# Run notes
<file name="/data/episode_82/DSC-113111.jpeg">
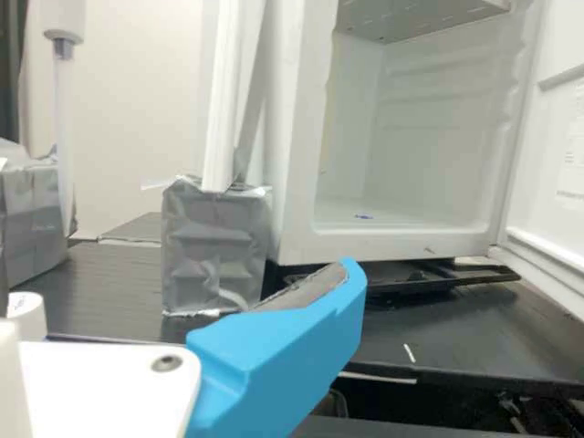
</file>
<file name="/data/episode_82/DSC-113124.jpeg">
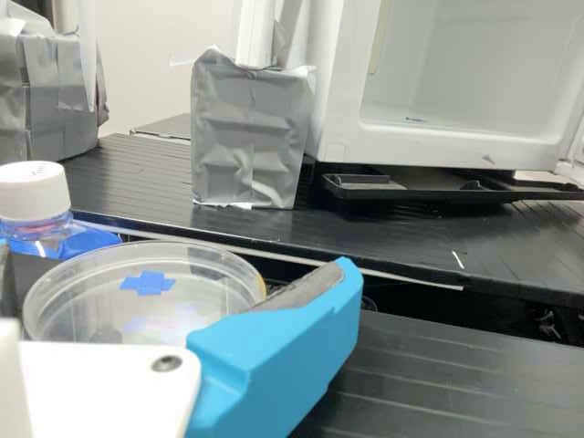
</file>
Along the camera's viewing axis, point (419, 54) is 25.0 in out.
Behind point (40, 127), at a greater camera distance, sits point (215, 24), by 25.9 in.
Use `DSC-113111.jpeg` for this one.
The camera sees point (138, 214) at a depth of 45.3 in.
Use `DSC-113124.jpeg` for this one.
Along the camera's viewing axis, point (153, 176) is 15.4 in out.
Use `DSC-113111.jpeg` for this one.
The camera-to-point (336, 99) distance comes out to 27.0 in.
